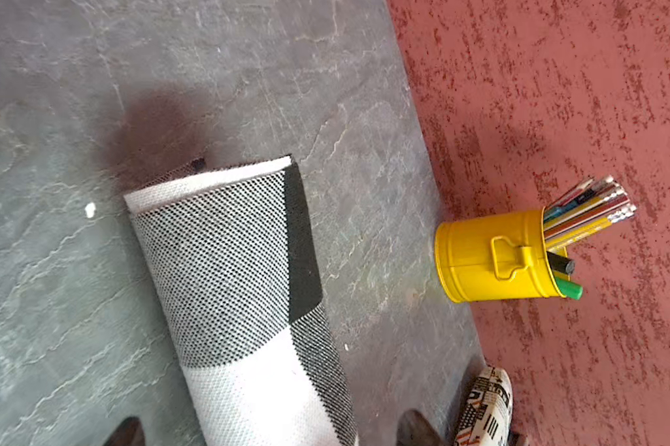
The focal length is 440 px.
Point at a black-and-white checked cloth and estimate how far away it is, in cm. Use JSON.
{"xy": [222, 224], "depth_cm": 19.3}
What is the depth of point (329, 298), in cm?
35.7
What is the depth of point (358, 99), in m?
0.46
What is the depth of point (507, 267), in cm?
46.0
